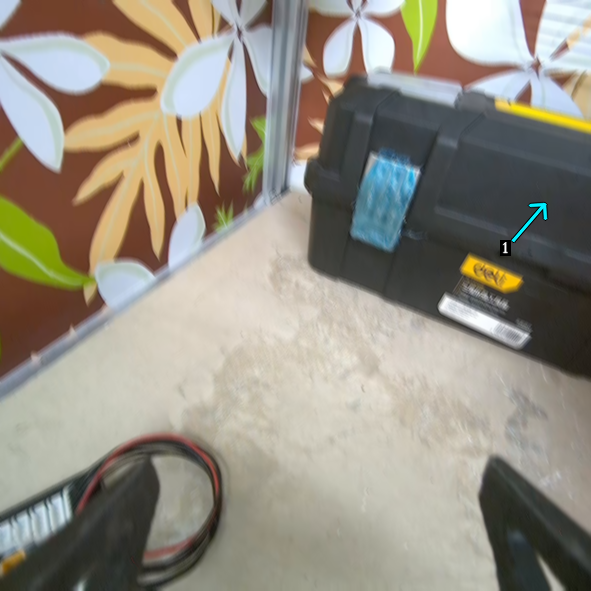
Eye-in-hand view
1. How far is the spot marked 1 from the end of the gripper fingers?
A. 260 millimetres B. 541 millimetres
A.
